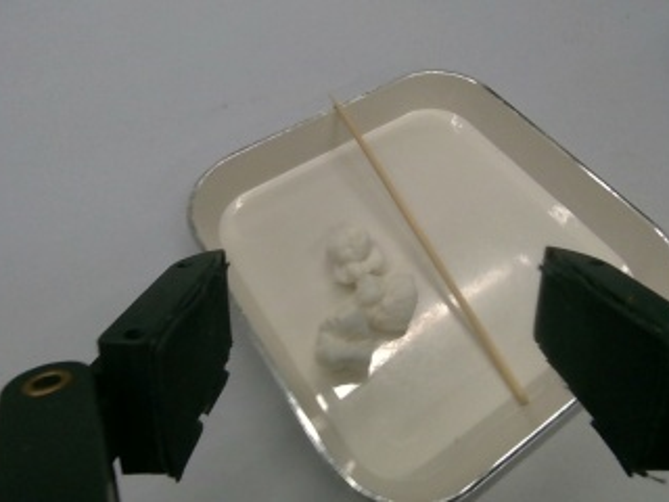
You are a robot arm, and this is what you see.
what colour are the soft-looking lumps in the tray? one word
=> White
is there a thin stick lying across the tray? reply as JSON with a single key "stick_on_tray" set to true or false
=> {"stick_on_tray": true}
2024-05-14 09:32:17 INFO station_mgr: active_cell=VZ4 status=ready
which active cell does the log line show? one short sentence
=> The active cell in the log is VZ4.
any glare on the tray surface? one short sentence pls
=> Yes, there are bright reflections on the shiny tray surface.
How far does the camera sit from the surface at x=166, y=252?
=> About 7.4 inches.
